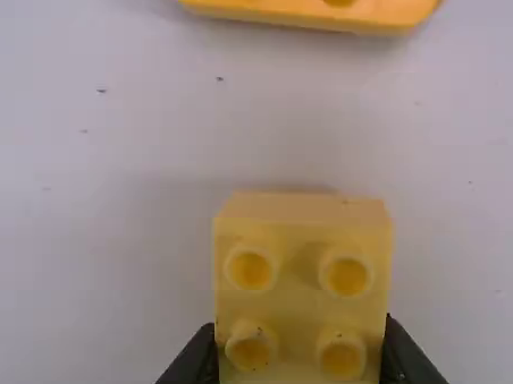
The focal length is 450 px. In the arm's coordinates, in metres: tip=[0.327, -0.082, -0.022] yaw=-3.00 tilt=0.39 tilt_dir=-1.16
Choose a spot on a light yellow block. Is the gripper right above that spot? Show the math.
Light yellow block: at (304, 295)
Spot straight below the gripper: (299, 346)
Gap right in the picture ≈ 0.002 m
Gap up in the picture ≈ 0.016 m
Picture right, in the arm's axes = (cos(yaw), sin(yaw)) = (cos(-3.00), sin(-3.00)) = (-0.990, -0.141)
Picture up, in the arm's axes = (-sin(yaw), cos(yaw)) = (0.141, -0.990)
Move = gap right × picture right + gap up × picture up = 0.002 × (-0.990, -0.141) + 0.016 × (0.141, -0.990) = (0.000, -0.016) m
New position = tip + move = (0.327, -0.082) + (0.000, -0.016) = (0.327, -0.098) m
Distance to move = √(0.000² + (-0.016)²) = 0.016 m
Lined up (within 0.02 m)? 0.016 < 0.02, so yes
